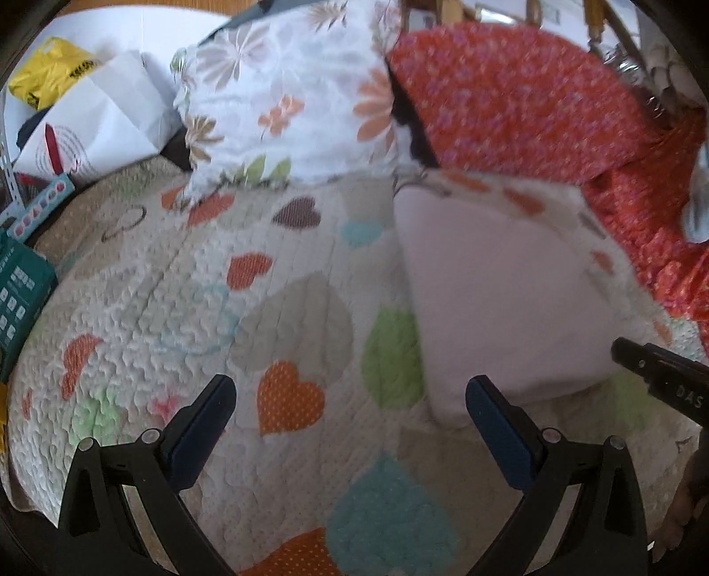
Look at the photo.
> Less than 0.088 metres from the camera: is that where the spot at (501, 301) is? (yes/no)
No
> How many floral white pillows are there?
Just one
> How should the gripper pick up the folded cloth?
Pinch a folded edge gently and lift slowly so that it doesn't unfold.
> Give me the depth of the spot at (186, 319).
0.253 metres
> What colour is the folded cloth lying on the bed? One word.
Pink
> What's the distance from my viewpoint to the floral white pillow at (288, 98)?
0.361 metres
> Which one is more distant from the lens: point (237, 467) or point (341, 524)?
Point (237, 467)
